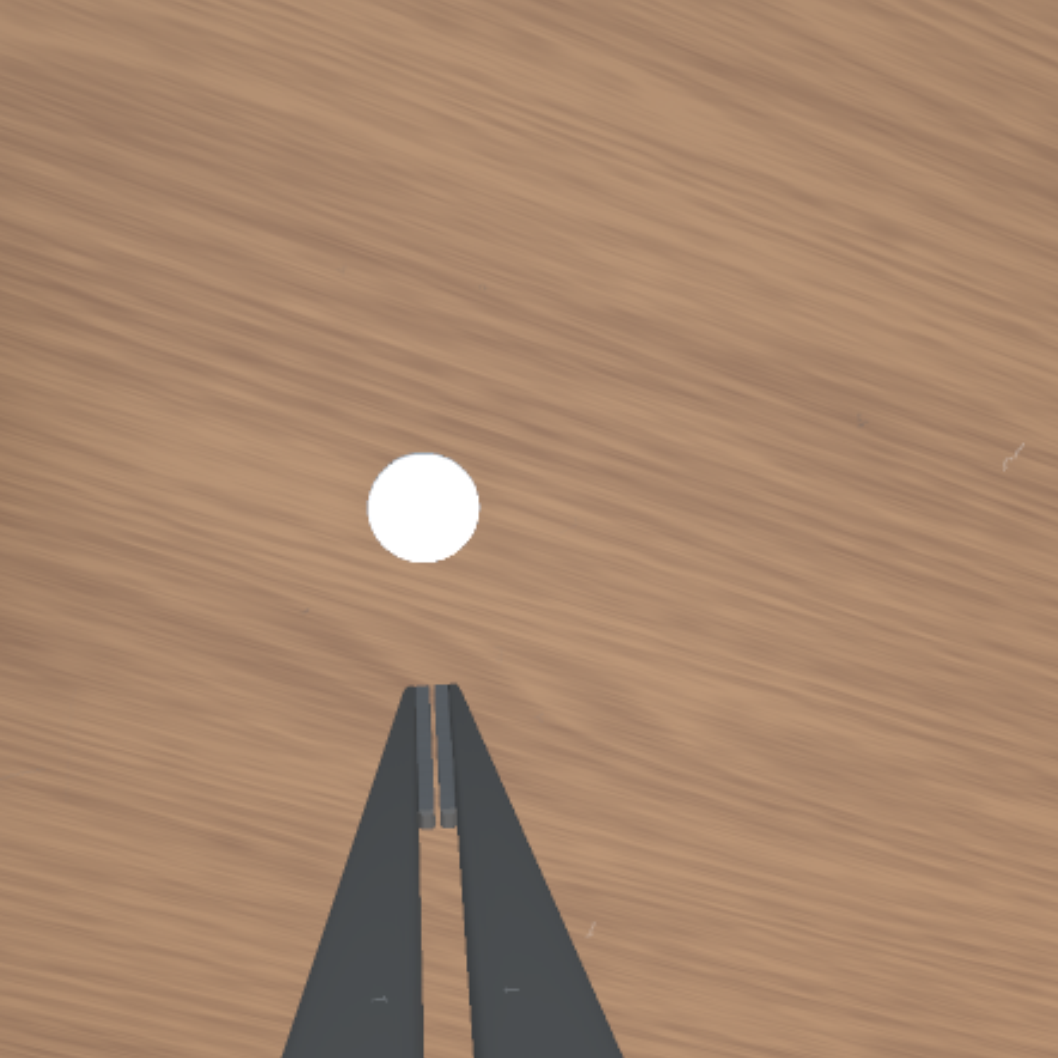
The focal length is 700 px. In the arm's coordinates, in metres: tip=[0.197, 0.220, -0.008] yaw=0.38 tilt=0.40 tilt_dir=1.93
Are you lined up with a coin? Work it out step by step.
Coin: at (422, 508)
Spot straight below the gripper: (427, 630)
Gap right in the picture: about 0.000 m
Gap up in the picture: about 0.026 m
Picture right, in the arm's axes = (cos(yaw), sin(yaw)) = (cos(0.38), sin(0.38)) = (0.929, 0.371)
Picture up, in the arm's axes = (-sin(yaw), cos(yaw)) = (-0.371, 0.929)
Move = gap right * picture right + gap up * picture up = 0.000 * (0.929, 0.371) + 0.026 * (-0.371, 0.929) = (-0.010, 0.024) m
Target = tip + move = (0.197, 0.220) + (-0.010, 0.024) = (0.187, 0.244) m
Distance to move = sqrt((-0.010)^2 + 0.024^2) = 0.026 m
Lined up (within 0.02 m)? 0.026 >= 0.02, so no
